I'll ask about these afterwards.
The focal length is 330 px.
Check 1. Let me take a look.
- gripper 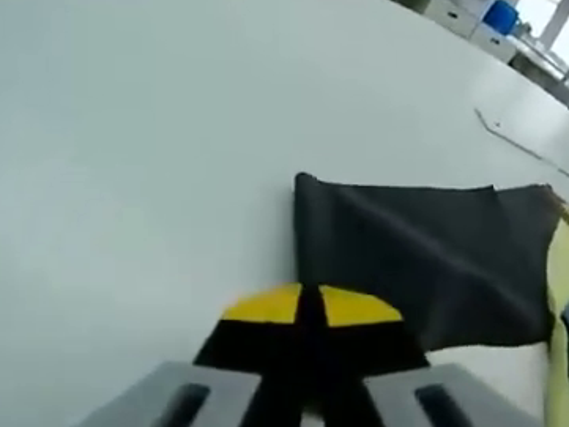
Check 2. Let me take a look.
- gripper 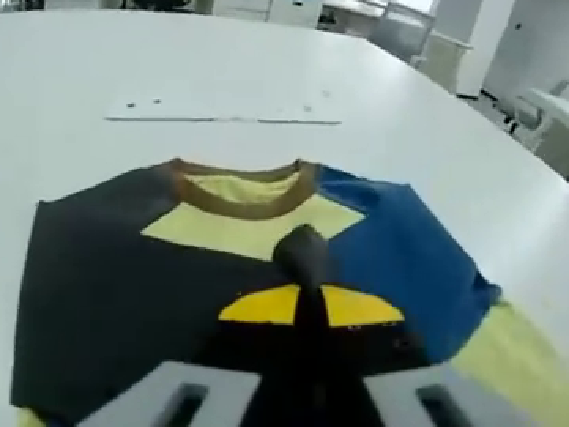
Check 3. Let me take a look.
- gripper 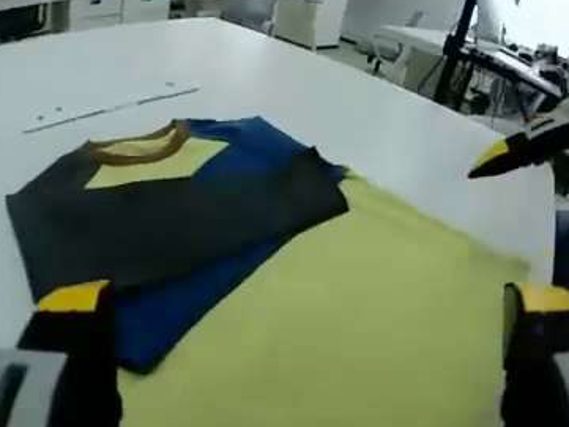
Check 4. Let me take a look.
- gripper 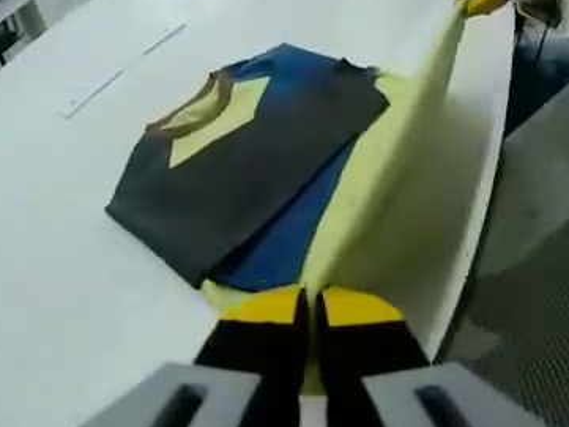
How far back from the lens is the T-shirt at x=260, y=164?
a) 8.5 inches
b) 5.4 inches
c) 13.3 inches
c)
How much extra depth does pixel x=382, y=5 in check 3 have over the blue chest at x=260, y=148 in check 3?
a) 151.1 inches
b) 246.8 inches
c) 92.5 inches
a)
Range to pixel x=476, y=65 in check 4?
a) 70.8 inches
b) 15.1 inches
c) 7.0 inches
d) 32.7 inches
b)
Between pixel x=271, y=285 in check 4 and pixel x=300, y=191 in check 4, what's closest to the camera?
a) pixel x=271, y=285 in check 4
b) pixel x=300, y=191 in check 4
a)
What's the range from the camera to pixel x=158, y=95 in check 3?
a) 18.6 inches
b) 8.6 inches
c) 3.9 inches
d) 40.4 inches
a)
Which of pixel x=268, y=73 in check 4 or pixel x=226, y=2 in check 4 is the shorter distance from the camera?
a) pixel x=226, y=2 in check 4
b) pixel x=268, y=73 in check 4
b)
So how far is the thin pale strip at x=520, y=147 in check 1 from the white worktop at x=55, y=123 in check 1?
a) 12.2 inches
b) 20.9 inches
b)
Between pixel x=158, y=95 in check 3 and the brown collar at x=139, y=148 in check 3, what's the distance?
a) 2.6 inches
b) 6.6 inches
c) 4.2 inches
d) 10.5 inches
b)
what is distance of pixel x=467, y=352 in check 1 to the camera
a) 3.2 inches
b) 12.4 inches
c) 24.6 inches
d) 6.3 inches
d)
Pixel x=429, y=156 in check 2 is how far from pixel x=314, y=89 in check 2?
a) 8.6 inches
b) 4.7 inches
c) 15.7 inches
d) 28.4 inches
a)
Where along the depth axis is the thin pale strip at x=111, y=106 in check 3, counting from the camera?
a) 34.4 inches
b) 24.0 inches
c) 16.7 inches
c)
